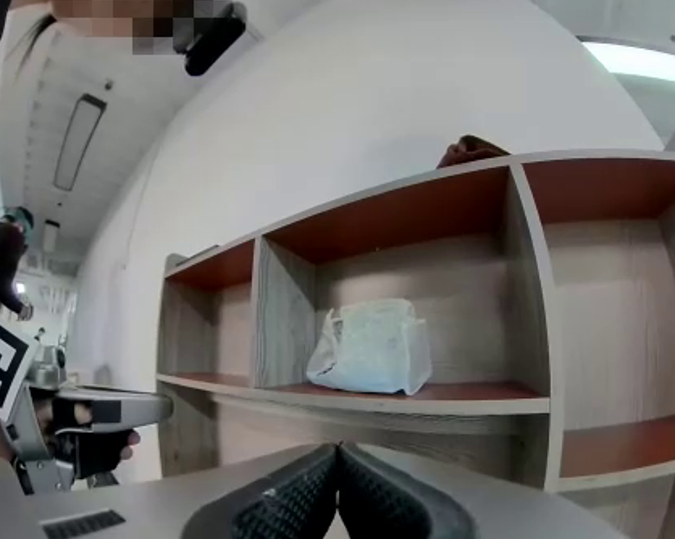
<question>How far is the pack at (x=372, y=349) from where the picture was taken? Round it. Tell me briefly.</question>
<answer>Looks like 9 in.</answer>
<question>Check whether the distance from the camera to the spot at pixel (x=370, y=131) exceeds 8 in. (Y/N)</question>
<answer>Y</answer>
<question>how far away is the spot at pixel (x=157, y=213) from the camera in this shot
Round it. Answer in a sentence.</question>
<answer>That's 40 in.</answer>
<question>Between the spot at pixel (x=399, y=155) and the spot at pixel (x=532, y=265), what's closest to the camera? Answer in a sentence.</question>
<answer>The spot at pixel (x=532, y=265) is nearer the lens.</answer>
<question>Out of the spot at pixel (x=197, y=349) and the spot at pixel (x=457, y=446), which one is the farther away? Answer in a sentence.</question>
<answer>That's the spot at pixel (x=197, y=349).</answer>
